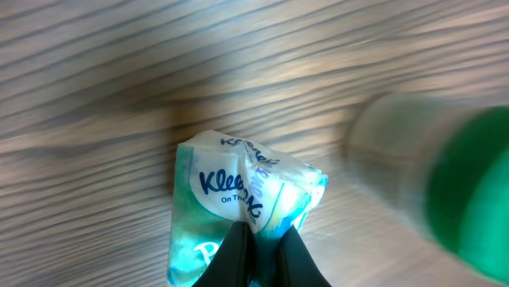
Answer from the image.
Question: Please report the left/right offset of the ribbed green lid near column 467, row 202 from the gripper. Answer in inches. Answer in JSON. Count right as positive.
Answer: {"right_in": 2.9}

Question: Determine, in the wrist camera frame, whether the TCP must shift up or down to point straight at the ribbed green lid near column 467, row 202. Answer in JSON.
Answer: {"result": "up"}

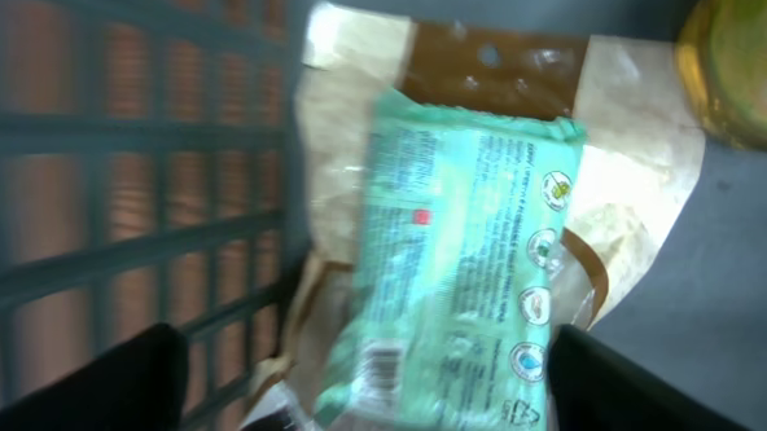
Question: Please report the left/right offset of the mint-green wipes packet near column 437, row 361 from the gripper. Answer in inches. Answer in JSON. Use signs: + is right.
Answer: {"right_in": 1.2}

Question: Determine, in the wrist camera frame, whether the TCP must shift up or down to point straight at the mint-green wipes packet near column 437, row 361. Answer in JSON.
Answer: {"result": "down"}

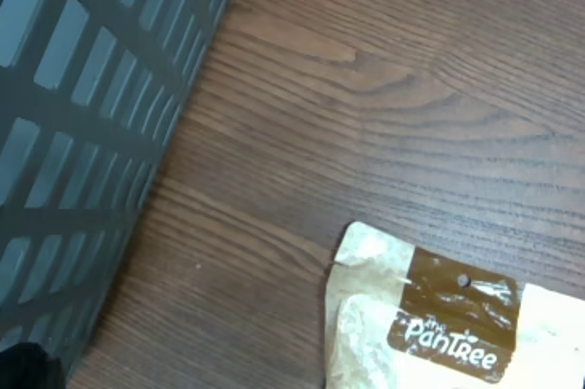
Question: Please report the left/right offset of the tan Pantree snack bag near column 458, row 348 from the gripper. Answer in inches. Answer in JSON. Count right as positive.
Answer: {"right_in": 3.5}

